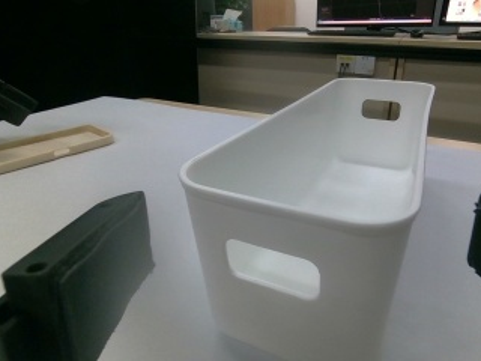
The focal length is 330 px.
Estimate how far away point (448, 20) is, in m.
1.508
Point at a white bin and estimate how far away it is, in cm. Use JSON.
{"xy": [302, 191], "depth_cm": 30.0}
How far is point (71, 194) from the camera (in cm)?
31.9
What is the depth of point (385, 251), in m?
0.110
